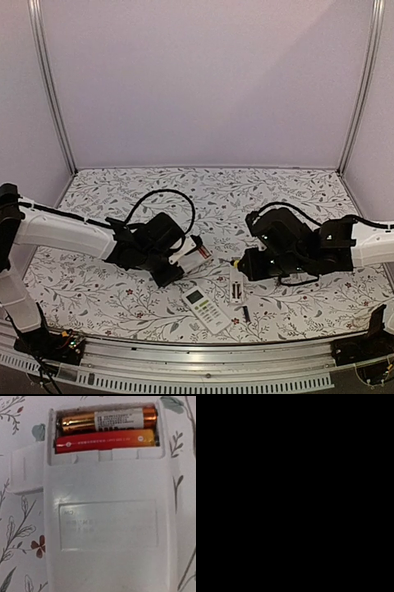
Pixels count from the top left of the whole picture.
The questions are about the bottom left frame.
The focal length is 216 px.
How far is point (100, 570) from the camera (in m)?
0.08
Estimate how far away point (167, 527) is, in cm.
7.9
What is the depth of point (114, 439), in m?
0.09
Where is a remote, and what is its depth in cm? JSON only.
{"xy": [110, 564], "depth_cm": 7.9}
